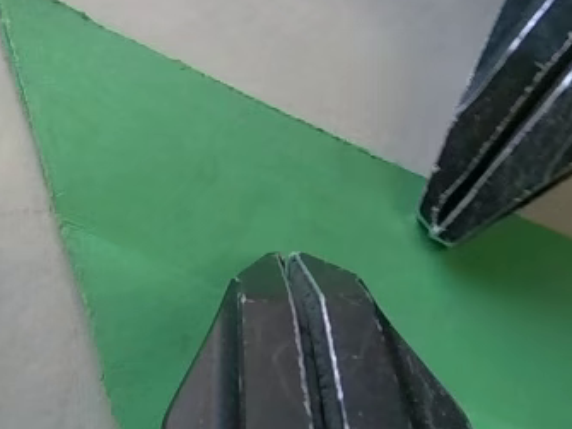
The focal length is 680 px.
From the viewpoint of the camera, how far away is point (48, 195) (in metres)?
0.10

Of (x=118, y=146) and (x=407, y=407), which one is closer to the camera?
(x=407, y=407)

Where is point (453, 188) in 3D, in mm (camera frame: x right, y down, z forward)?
(26, -4, 108)

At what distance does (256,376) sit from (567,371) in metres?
0.07

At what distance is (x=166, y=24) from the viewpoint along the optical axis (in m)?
0.12

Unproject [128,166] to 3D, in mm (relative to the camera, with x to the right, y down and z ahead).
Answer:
(-24, -7, 102)

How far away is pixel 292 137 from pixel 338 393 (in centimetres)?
5.9

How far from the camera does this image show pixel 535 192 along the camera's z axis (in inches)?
3.88

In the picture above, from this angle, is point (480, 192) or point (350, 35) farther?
point (350, 35)

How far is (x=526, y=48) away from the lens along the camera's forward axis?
0.10 metres

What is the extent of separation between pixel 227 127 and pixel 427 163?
0.04m

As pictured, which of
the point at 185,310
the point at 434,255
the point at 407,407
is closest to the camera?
the point at 407,407

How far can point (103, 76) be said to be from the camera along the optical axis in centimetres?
10.7

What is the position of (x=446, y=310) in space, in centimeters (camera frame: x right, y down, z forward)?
(2.5, 1.5, 10.6)

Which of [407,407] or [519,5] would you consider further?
[519,5]

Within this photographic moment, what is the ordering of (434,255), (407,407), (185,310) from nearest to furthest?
(407,407), (185,310), (434,255)

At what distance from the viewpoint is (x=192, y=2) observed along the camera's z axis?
0.399 ft

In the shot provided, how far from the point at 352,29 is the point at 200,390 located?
8.7 centimetres

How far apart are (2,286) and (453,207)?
6.8cm

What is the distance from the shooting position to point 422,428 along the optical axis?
6.5 centimetres

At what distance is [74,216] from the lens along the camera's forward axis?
9.6cm

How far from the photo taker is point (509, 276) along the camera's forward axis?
0.382 ft
